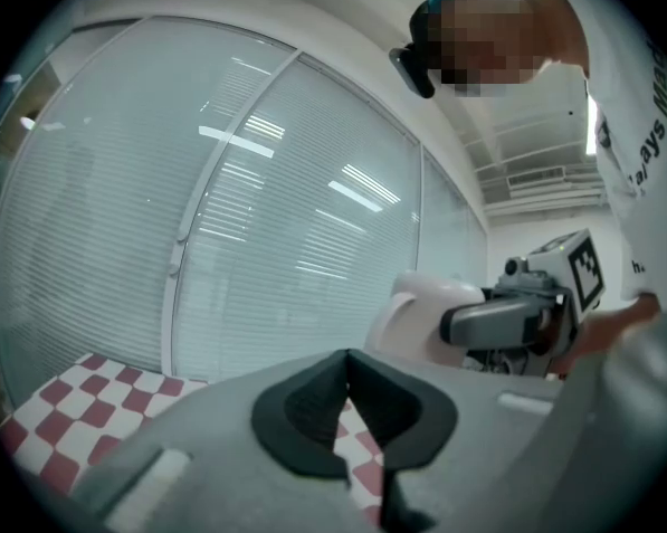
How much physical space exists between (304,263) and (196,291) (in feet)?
1.210

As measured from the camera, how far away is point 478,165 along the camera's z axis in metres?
1.967

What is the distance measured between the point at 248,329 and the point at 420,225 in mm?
1080

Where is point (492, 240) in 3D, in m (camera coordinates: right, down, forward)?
(2.630, -0.435, 2.135)

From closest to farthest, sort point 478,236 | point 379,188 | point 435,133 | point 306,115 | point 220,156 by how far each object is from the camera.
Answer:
point 220,156
point 306,115
point 379,188
point 435,133
point 478,236

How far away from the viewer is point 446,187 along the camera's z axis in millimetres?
1288

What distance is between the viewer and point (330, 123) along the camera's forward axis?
679mm

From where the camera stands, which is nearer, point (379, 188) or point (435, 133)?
point (379, 188)

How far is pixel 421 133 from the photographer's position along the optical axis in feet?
3.572

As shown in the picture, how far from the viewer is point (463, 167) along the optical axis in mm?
1600

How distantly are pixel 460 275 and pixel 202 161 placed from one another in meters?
1.945

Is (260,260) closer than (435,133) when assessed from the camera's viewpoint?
Yes

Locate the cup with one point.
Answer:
(422, 313)

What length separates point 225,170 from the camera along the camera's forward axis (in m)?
0.464

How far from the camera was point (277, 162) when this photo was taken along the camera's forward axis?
560 millimetres

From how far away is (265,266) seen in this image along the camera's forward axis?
1.781ft

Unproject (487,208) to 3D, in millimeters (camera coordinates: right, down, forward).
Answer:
(2458, -943, 2024)

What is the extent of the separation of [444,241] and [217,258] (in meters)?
1.435
